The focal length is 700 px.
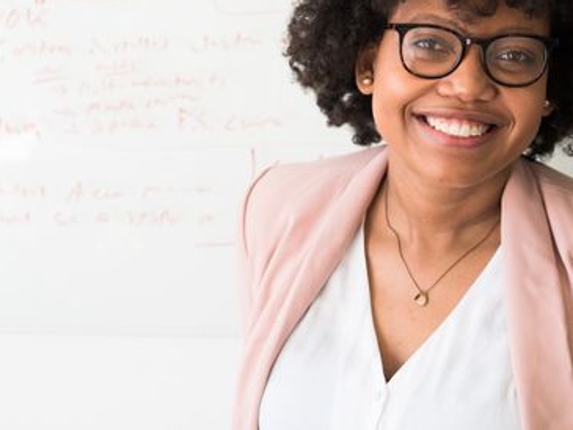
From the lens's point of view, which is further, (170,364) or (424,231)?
(170,364)

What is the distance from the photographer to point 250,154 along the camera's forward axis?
4.58 ft

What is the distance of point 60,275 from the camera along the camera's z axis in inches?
58.8

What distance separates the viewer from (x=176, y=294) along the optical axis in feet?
4.86

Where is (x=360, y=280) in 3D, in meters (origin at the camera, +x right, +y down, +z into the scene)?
(0.10, 0.08, 0.90)

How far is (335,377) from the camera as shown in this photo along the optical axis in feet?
2.82

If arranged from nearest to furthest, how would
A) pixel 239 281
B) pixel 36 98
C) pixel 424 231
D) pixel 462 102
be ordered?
pixel 462 102 → pixel 424 231 → pixel 239 281 → pixel 36 98

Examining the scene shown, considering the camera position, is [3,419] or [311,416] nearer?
[311,416]

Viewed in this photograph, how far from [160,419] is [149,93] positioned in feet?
2.33

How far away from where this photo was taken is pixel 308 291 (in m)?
0.90

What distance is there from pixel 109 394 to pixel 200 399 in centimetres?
20

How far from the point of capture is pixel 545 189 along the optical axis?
0.85 m

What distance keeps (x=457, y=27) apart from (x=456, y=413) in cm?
43

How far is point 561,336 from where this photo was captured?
76cm

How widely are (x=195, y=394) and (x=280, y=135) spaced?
596 millimetres

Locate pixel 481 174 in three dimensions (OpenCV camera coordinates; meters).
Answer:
(0.22, -0.05, 0.80)

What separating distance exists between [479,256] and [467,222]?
5 centimetres

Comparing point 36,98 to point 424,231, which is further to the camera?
point 36,98

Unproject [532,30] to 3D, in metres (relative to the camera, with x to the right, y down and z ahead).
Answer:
(0.27, -0.20, 0.76)

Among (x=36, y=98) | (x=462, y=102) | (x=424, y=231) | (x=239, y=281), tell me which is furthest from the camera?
(x=36, y=98)

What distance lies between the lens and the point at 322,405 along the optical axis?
0.86 m

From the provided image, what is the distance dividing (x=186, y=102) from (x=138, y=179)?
0.19 metres

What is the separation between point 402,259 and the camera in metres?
0.92
